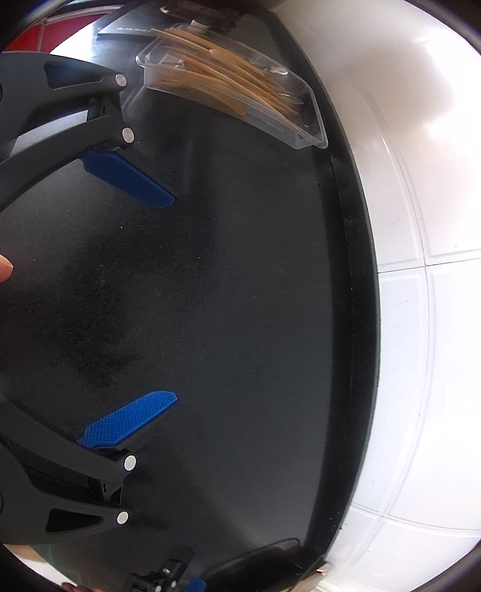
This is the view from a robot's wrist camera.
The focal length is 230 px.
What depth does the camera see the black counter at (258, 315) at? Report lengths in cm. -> 21.5 cm.
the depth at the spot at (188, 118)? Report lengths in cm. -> 19.6 cm.
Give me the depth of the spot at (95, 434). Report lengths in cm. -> 6.1 cm.
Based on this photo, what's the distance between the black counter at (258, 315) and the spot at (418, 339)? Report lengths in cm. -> 25.2 cm.
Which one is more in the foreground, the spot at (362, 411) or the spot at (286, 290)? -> The spot at (286, 290).
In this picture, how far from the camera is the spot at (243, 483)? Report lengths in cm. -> 19.1 cm.
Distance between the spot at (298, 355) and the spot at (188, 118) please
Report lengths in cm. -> 29.4 cm.
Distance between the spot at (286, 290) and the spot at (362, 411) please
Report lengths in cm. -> 24.7 cm.
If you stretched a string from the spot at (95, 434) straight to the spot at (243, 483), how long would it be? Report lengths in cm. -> 21.3 cm.
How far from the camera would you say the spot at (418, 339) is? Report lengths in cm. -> 25.1 cm.
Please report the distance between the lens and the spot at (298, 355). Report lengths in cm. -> 23.6 cm.
